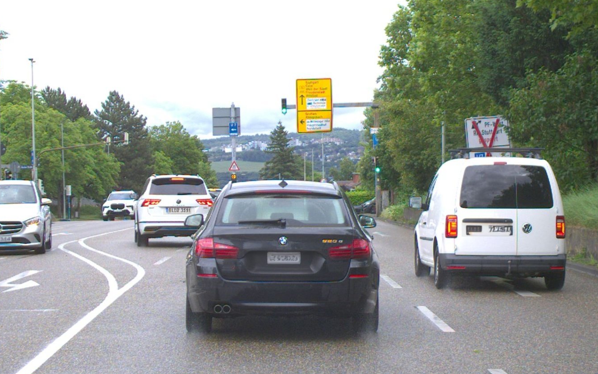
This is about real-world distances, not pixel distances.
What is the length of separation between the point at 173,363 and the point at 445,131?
46.4m

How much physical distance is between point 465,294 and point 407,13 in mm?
37445

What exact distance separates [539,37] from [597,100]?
385cm

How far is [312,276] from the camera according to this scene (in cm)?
1333

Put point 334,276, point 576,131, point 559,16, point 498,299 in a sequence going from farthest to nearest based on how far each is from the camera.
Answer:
point 559,16
point 576,131
point 498,299
point 334,276

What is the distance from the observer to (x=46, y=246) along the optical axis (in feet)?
104

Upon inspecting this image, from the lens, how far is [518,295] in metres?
20.3

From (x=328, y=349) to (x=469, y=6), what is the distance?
33424 millimetres

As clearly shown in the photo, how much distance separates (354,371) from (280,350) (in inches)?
65.4

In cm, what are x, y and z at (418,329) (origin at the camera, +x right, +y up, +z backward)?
(119, -141, -1527)

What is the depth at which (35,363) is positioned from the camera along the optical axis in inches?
495

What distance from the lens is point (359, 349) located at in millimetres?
13495

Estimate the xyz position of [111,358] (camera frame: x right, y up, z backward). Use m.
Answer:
(-1.59, -1.44, -12.92)

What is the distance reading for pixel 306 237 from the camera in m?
13.4

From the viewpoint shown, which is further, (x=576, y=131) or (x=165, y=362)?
(x=576, y=131)

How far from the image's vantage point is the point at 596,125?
31.1 metres

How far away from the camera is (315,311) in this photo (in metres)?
13.2

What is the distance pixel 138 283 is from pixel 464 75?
2720cm

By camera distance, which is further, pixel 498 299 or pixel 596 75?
pixel 596 75

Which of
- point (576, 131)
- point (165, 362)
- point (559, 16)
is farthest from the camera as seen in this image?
point (559, 16)

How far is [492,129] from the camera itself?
44.3 m

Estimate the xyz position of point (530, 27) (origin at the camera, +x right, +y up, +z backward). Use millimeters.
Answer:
(5199, 3575, -34542)

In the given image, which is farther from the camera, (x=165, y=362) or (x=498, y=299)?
(x=498, y=299)
